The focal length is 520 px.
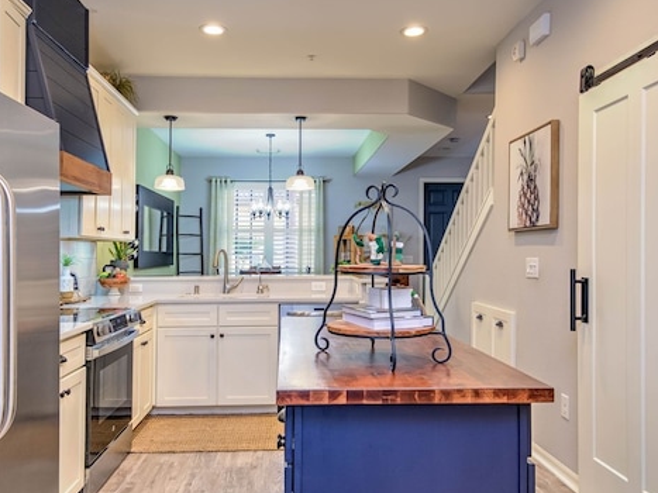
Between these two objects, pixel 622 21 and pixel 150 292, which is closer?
pixel 622 21

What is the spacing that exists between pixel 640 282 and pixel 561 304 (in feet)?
2.25

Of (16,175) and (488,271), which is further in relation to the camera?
(488,271)

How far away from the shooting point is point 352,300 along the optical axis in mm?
3999

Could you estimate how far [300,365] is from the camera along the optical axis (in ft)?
5.19

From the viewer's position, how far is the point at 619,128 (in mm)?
2248

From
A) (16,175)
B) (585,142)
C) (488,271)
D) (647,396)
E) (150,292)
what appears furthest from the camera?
(150,292)

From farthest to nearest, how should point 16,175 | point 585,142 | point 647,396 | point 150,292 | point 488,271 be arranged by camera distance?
point 150,292 → point 488,271 → point 585,142 → point 647,396 → point 16,175

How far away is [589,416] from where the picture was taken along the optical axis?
2.46 metres

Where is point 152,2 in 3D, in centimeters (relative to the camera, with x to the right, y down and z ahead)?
(-102, -142, 297)

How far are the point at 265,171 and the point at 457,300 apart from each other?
4.61 m

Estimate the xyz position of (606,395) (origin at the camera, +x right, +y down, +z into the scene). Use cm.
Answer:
(123, 66, 233)

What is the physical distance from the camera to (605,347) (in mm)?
2347

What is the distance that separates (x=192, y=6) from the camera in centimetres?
304

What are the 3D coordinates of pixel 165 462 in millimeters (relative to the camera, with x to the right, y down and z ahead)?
(-972, 1284, 3033)

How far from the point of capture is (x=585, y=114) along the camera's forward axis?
2.50 meters

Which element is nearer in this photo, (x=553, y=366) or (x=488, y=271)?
(x=553, y=366)

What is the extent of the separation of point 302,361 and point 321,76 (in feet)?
10.7

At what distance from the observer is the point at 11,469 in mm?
1498

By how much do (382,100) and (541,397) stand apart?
350 centimetres

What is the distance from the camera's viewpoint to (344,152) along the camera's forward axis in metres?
7.77

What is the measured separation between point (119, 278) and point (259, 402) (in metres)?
1.49

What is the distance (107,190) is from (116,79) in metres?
1.37
